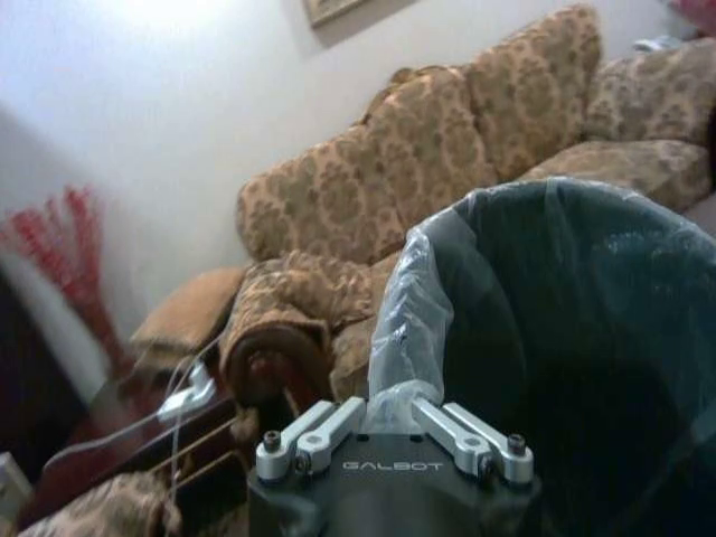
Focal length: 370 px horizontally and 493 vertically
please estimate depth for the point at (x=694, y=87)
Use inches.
59.7
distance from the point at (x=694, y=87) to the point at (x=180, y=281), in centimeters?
257.1
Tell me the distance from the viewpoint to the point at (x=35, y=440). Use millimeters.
1770
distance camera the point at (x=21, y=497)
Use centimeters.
151.8
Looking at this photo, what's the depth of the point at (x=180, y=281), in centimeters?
209.2
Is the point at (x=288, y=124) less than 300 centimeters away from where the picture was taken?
Yes
